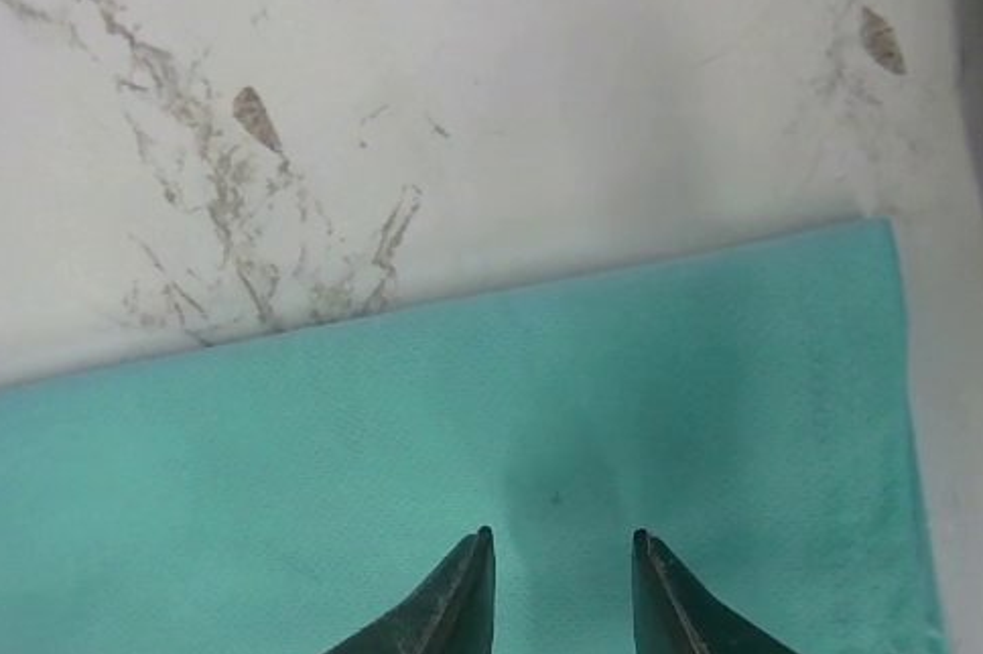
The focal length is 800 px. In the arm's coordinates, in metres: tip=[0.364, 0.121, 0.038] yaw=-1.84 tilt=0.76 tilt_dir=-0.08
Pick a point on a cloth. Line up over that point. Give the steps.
Cloth: at (171, 529)
Going straight down, the gripper lands at: (577, 533)
Gap right in the picture ≈ -0.100 m
Gap up in the picture ≈ -0.004 m
Picture right, in the arm's axes = (cos(yaw), sin(yaw)) = (cos(-1.84), sin(-1.84)) = (-0.266, -0.964)
Picture up, in the arm's axes = (-sin(yaw), cos(yaw)) = (0.964, -0.266)
Move = gap right · picture right + gap up · picture up = -0.100 · (-0.266, -0.964) + (-0.004) · (0.964, -0.266) = (0.023, 0.097) m
Goal = tip + move = (0.364, 0.121) + (0.023, 0.097) = (0.387, 0.218) m
Length of the move = √(0.023² + 0.097²) = 0.100 m
Lined up before moving (within 0.02 m)? 0.100 ≥ 0.02, so no
